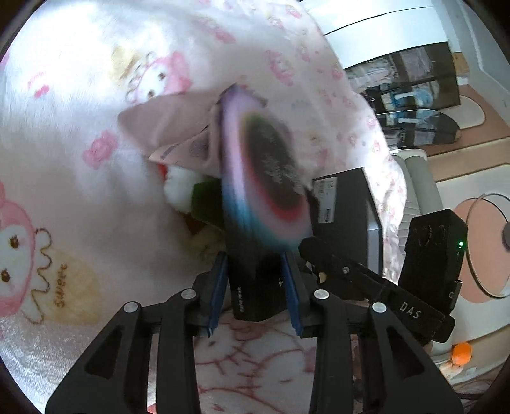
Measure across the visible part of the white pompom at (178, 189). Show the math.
Real span ≈ 3.2 cm
Opposite edges: (171, 206), (188, 169)
Span in pixels = √((188 − 171)² + (206 − 169)²) = 41 px
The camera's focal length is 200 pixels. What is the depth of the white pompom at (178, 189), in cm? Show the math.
Distance from the camera = focal length × real span ÷ span in pixels = 200 × 3.2 ÷ 41 = 15.6 cm
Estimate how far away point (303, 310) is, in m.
0.071
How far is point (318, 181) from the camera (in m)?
0.375
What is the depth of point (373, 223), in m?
0.474
